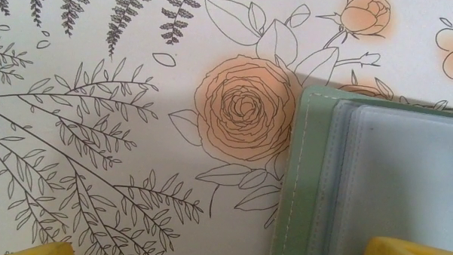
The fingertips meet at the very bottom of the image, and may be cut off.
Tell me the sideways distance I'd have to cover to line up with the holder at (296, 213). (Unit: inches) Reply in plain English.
Measured sideways from the fingers, the position of the holder at (296, 213) is 1.0 in to the right.

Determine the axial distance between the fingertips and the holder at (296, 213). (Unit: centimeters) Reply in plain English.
In the gripper's forward direction, the gap from the tips to the holder at (296, 213) measures 0.7 cm.

